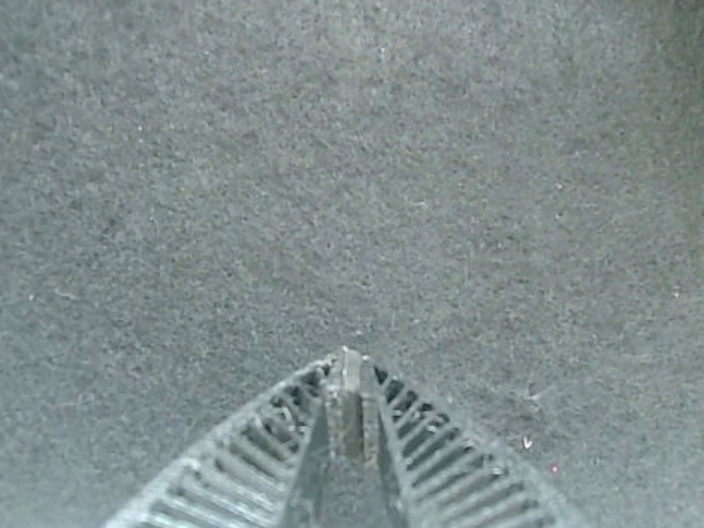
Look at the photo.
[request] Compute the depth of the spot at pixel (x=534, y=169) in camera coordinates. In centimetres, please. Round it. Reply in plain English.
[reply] In this image, the depth of the spot at pixel (x=534, y=169) is roughly 15 centimetres.
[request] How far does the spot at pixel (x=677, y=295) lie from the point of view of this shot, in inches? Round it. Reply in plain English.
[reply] The distance from the camera to the spot at pixel (x=677, y=295) is 6 inches.
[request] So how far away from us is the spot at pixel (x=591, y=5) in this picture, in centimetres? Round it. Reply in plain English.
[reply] From the lens, the spot at pixel (x=591, y=5) is about 16 centimetres away.
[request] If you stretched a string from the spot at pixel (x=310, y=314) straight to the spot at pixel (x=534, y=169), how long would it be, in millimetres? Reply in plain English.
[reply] From the spot at pixel (x=310, y=314) to the spot at pixel (x=534, y=169) it is 59 millimetres.
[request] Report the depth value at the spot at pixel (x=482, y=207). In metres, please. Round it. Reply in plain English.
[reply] The depth of the spot at pixel (x=482, y=207) is 0.15 metres.
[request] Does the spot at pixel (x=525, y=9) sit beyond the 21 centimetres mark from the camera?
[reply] no
